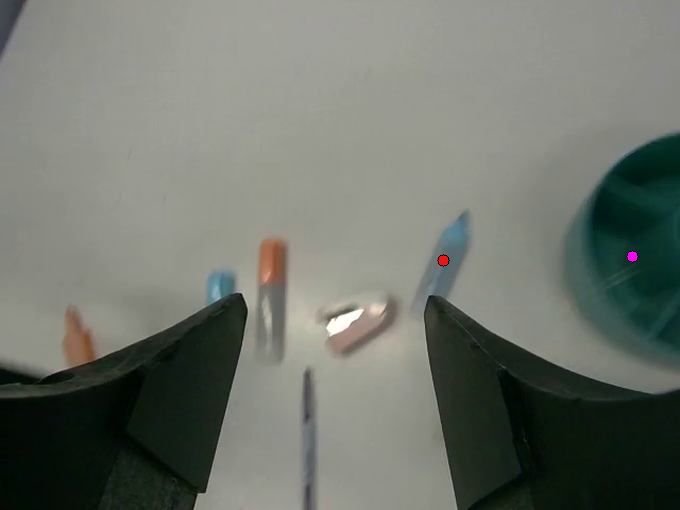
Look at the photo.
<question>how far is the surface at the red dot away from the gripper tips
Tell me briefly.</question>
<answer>23.3 centimeters away.</answer>
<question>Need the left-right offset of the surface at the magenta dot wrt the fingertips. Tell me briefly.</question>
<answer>Looks like 20.0 centimeters to the right.</answer>
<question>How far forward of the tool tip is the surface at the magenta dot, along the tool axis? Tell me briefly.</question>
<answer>Around 10.0 centimeters forward.</answer>
